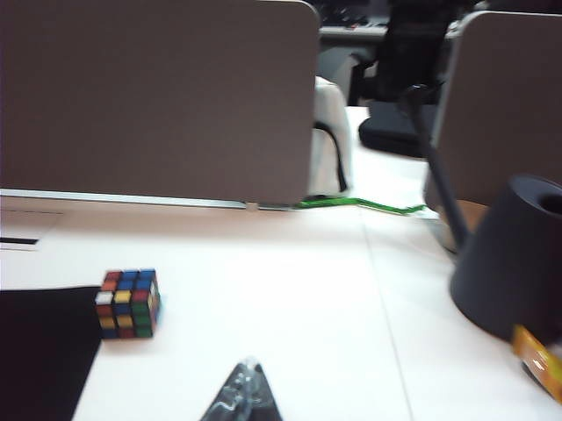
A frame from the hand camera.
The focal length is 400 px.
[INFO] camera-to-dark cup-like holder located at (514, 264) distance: 46.0cm
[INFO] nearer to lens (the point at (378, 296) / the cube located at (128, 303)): the cube located at (128, 303)
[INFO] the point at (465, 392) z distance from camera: 42.6cm
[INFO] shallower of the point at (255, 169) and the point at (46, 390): the point at (46, 390)
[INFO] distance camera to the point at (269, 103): 62.5cm
